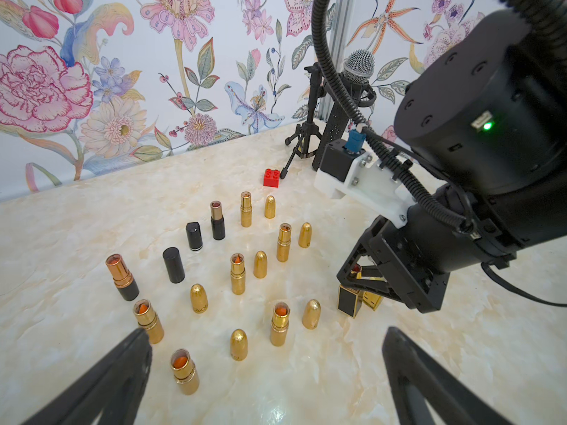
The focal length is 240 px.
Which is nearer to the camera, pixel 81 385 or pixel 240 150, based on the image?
pixel 81 385

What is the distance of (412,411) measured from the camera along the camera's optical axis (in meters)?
0.085

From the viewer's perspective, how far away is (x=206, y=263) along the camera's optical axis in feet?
1.145

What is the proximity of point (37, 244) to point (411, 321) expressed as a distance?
543 millimetres

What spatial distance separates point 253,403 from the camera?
0.770 ft

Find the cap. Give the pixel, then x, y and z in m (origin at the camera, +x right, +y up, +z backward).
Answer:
[311, 315], at (0.031, -0.111, -0.282)

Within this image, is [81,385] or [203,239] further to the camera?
[203,239]

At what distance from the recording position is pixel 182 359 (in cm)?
20.4

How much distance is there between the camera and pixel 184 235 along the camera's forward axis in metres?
0.385

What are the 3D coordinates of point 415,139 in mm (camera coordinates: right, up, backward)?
(65, 34, -122)

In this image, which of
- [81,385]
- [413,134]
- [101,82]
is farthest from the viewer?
[101,82]

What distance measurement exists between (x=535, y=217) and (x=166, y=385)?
1.022 feet

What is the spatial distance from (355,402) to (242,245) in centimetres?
23.1

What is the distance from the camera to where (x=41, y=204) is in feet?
1.316

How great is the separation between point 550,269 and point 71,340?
67.6 centimetres

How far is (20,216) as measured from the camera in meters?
0.376

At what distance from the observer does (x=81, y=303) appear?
0.285m

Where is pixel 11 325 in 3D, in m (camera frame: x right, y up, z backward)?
(-0.313, -0.122, -0.256)
